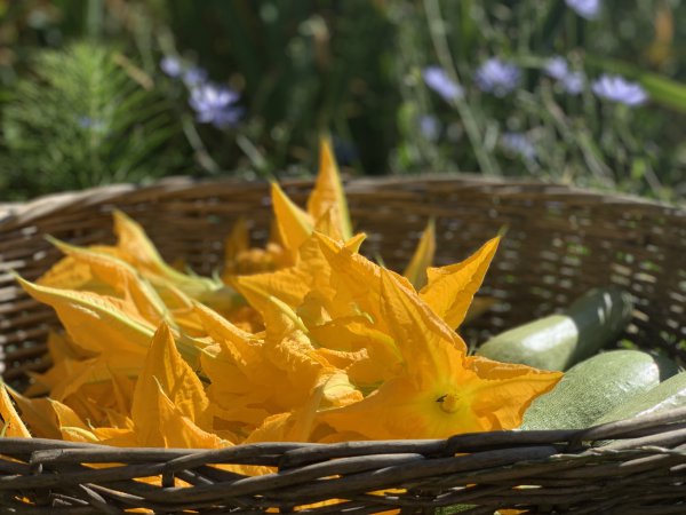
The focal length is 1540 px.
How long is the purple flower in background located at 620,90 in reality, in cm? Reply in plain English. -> Judging from the image, the purple flower in background located at 620,90 is about 3.5 cm long.
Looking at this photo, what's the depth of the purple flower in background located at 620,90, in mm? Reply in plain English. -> The depth of the purple flower in background located at 620,90 is 957 mm.
